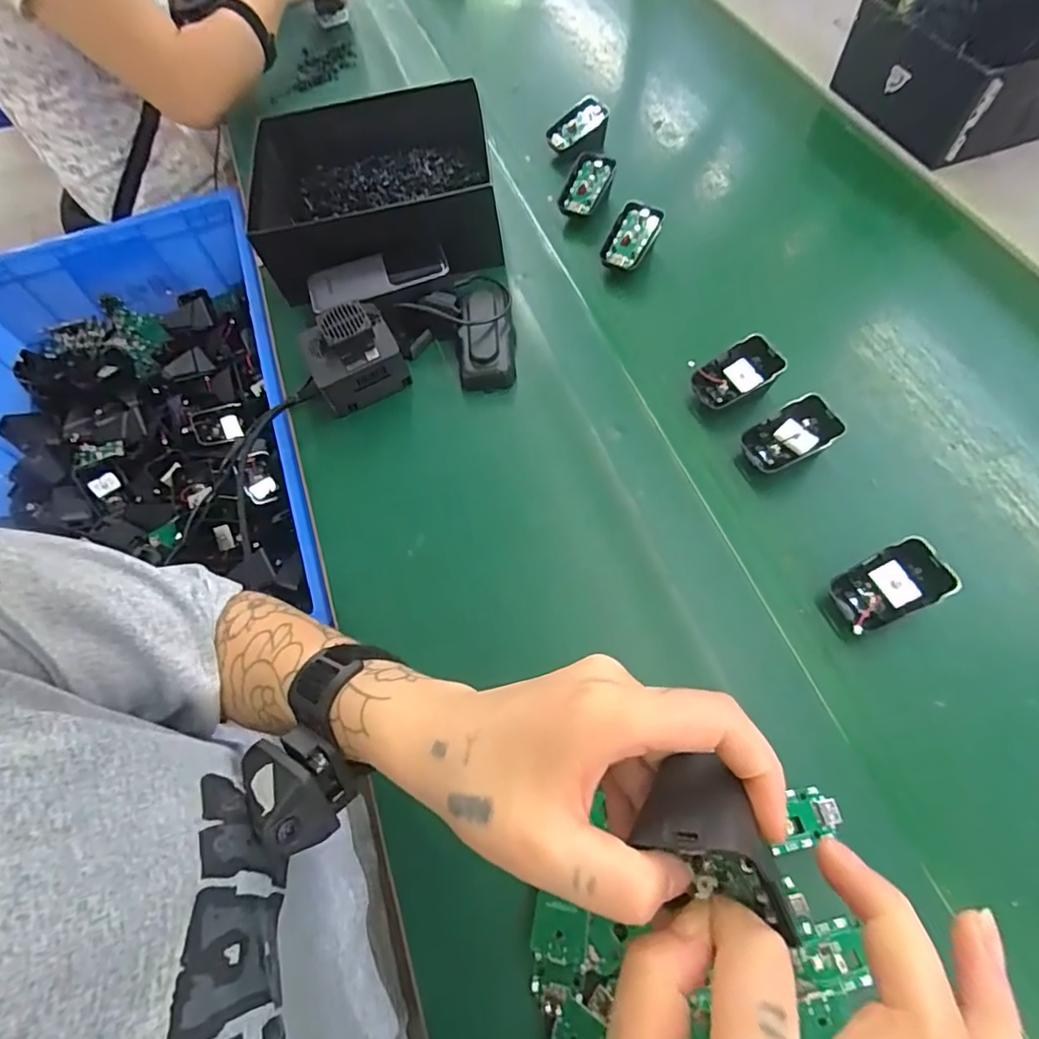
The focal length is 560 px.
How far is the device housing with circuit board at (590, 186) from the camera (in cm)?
59.4
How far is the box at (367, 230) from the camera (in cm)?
58.5
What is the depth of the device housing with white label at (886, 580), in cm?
39.0
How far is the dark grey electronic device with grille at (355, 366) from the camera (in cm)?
50.4
